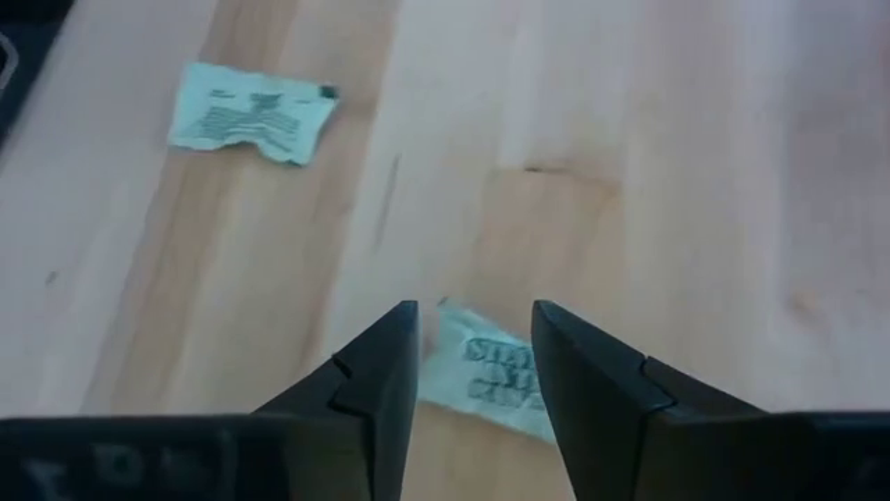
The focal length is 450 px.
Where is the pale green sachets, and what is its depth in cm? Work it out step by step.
Position in the image: (490, 376)
Opposite edges: (482, 416), (510, 335)
Apparent size = √((510 - 482)² + (416 - 335)²) = 86 px
Actual size ≈ 2.4 cm
Depth = focal length · actual size / apparent size = 450 · 2.4 / 86 = 12.6 cm
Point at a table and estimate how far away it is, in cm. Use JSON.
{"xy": [668, 166], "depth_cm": 15.1}
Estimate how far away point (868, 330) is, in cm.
13.1
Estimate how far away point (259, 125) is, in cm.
15.9
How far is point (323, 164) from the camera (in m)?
0.160
